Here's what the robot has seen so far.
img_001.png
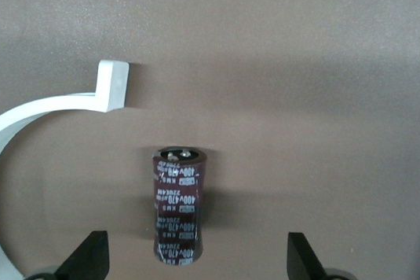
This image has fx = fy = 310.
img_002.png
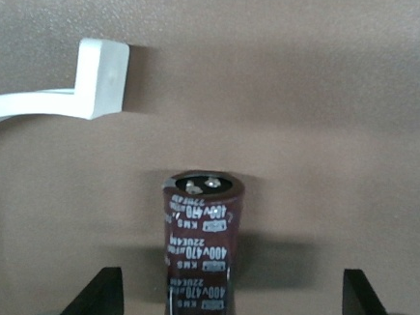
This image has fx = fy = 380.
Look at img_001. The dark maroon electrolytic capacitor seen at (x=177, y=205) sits twenty-seven millimetres from the gripper's fingertips.
